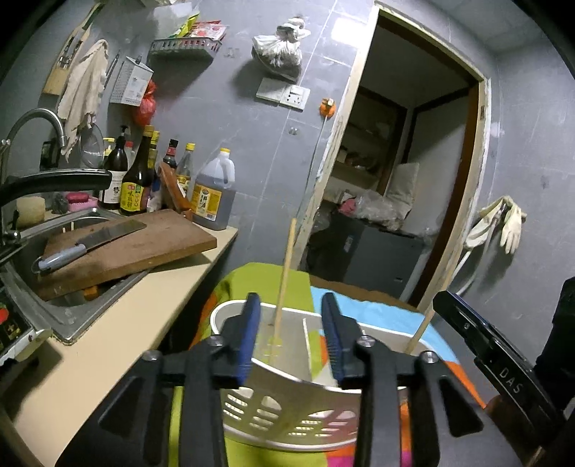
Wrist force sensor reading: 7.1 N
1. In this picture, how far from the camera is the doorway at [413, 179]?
about 57.4 in
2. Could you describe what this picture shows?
A black gripper is in front of white slotted containers holding wooden sticks, with a sink, a cutting board and bottles on the left and an open doorway behind.
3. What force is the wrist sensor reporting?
7.1 N
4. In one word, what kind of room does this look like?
Kitchen
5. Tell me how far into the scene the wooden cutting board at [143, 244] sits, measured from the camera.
about 13.8 in
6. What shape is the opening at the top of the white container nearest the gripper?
It is a rounded oval.
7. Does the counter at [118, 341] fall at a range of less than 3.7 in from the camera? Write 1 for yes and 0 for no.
0
